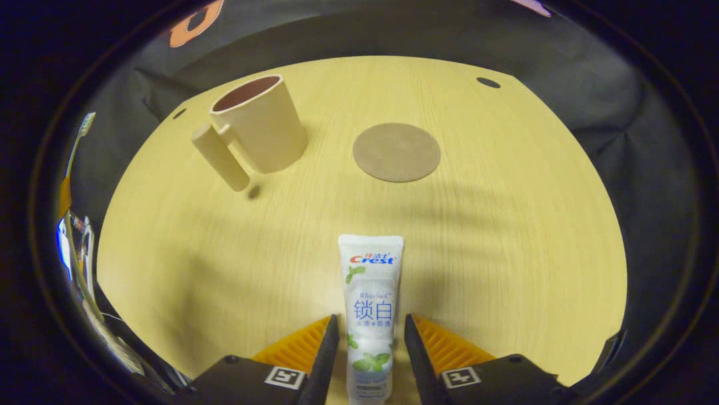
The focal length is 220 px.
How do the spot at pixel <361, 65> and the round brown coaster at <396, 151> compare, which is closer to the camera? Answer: The round brown coaster at <396, 151>
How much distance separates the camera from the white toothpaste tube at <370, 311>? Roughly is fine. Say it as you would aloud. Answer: Twelve centimetres
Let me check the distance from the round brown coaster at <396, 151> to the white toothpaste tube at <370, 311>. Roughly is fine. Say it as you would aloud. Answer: Eighteen centimetres
